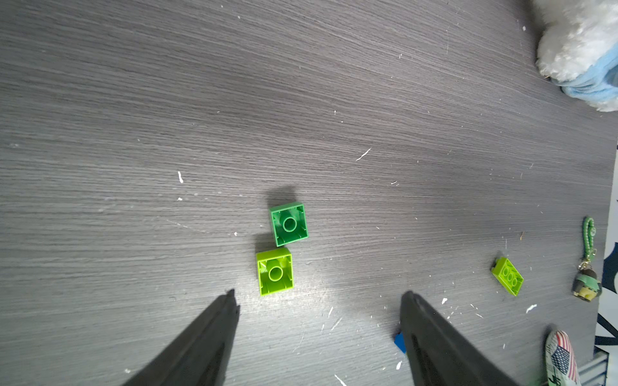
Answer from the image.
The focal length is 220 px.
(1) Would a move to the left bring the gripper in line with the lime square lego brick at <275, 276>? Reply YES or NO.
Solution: YES
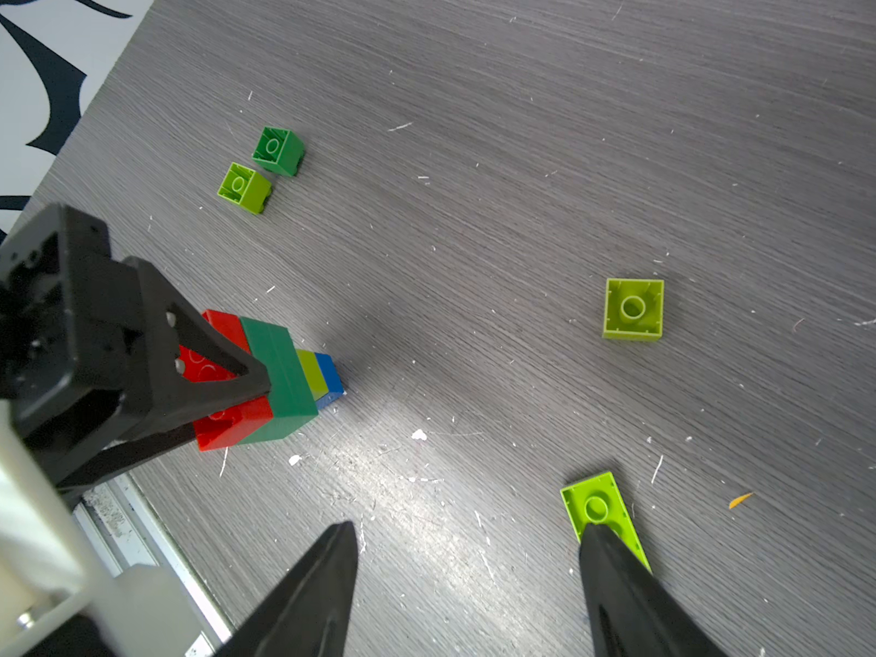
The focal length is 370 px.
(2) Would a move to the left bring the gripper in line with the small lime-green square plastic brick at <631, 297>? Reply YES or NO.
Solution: NO
